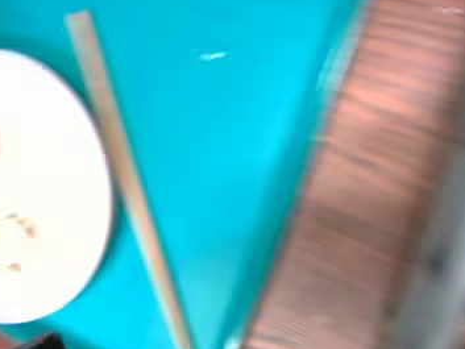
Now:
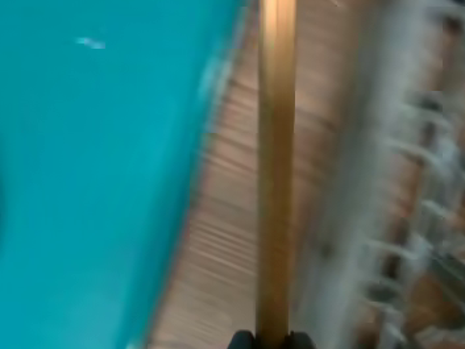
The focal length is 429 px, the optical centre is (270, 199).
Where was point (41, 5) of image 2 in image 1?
[171, 22]
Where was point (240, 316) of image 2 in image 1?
[337, 318]
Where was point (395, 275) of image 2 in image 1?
out of view
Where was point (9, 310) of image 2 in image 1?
[130, 292]
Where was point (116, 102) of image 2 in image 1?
[232, 109]
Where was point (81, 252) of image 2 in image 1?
[193, 245]
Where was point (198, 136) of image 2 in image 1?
[306, 143]
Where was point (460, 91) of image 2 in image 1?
out of view
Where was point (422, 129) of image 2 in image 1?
out of view
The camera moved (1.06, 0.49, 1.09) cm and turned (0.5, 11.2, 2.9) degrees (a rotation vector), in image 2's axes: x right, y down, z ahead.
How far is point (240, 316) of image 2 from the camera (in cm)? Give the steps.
Match in image 1: (337, 318)
Lens distortion: small
Without the rotation = (337, 318) rotated by (-0.5, -11.2, -2.9) degrees = (259, 319)
Parallax in x = 259 - 240 = 19 px
Pixels from centre = 259 - 270 = -11 px
Depth = (focal length * move right - pixels from centre * move ahead) / parallax = (429 * 1.06 - (-11) * 1.09) / 19 = (454.74 - (-11.99)) / 19 = 466.73 / 19 = 24.6 cm
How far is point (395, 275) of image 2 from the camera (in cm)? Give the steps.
Match in image 1: out of view, so can't triangulate
Depth by eye: about 22.9 cm
